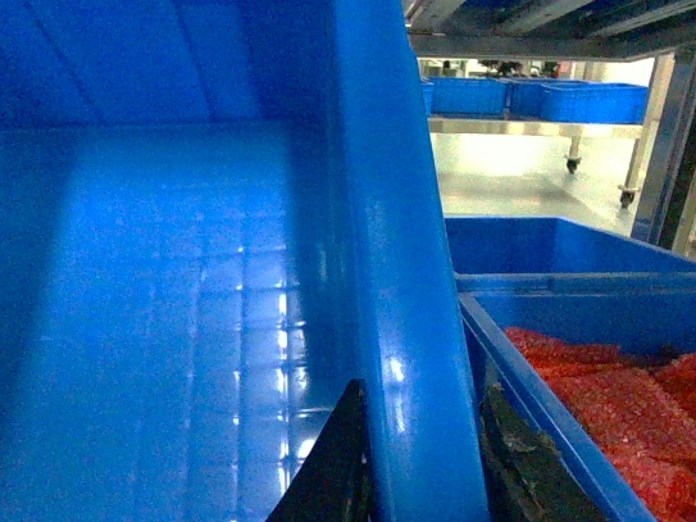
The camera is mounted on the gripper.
What depth would a depth sensor at the camera report for point 304,280?
259mm
Depth reading at point 403,193?
95mm
Determine whether the box near 139,318 is positioned farther from the camera than point 251,502.
Yes
